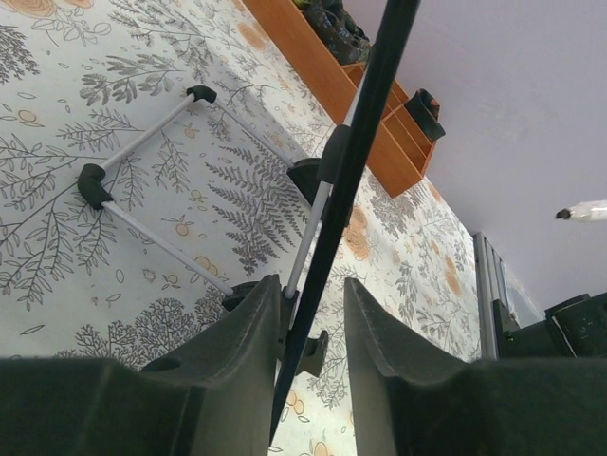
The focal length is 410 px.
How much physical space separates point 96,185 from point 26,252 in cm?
5.1

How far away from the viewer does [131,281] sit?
0.215 m

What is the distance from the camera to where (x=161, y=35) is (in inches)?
13.90

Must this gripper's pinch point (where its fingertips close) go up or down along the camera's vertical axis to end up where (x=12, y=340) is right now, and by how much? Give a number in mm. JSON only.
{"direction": "down", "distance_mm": 24}

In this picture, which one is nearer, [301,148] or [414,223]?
[301,148]

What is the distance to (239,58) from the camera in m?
0.438

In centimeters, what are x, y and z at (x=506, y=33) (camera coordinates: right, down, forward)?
(34.1, -32.5, 66.8)

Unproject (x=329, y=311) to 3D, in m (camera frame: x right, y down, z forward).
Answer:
(0.021, 0.066, 0.324)

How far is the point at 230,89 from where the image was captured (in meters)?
0.390

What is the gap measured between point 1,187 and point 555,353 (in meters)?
0.589

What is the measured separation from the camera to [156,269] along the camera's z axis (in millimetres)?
229

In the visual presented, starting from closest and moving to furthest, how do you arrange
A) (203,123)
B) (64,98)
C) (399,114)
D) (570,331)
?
(64,98) < (203,123) < (570,331) < (399,114)

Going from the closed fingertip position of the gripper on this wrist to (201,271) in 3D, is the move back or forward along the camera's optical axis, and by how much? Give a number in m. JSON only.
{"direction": "forward", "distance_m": 0.088}

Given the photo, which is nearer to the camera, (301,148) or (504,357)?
(301,148)

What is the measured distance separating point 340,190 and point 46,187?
171mm

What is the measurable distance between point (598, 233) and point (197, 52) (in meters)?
0.787

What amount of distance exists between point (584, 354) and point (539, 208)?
368 mm

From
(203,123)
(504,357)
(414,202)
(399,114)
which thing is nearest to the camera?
(203,123)

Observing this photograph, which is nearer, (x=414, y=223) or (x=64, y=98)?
(x=64, y=98)

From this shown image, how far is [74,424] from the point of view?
31mm

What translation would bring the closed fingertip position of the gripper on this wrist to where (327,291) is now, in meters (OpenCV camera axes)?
(0.016, 0.032, 0.187)

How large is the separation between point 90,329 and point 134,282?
34 millimetres

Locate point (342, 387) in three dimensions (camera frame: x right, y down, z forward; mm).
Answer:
(28, 113, 288)

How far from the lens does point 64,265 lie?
0.194 meters

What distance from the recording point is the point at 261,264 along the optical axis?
0.294 meters

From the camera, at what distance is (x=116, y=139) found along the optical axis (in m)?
0.258

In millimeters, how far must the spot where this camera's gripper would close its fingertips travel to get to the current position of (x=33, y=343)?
119
